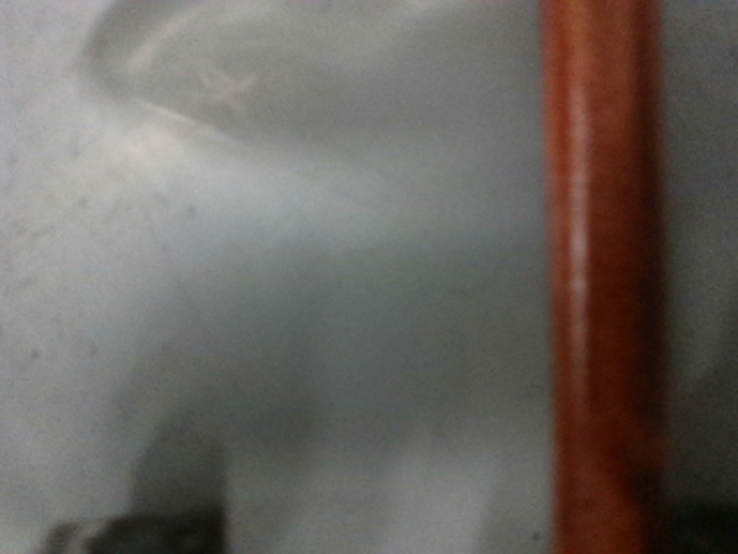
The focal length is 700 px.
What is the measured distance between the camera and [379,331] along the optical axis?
0.217 feet

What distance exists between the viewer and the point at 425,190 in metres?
0.065

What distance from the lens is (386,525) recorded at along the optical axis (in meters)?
0.066

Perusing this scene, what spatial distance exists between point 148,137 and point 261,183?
0.012 metres

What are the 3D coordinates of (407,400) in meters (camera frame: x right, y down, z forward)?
(0.002, 0.012, 0.066)

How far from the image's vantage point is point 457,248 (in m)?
0.065

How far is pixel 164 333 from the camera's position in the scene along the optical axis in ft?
0.221

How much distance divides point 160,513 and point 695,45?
6.6 centimetres

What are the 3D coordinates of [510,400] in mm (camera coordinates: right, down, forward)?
(12, 12, 66)

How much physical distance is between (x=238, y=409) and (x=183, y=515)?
0.038 ft

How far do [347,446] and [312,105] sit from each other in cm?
3.2

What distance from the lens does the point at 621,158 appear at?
0.063m

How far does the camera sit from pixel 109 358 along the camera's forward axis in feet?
0.222

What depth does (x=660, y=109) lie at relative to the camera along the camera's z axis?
0.064 meters

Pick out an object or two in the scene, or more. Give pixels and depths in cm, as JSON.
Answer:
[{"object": "red handle", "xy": [605, 255], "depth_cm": 6.4}]
